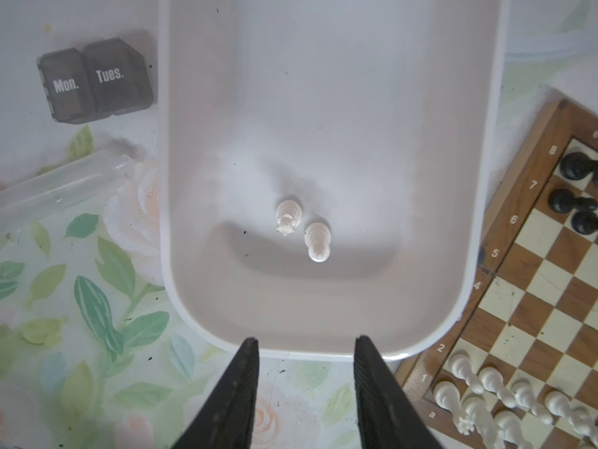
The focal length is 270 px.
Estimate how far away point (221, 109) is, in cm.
18.4
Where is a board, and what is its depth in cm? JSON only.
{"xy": [569, 319], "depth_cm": 19.7}
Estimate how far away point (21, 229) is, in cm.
20.0
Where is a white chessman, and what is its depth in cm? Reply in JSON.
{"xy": [445, 392], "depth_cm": 19.4}
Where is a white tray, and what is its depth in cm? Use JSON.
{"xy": [329, 79], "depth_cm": 18.8}
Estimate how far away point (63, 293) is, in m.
0.207
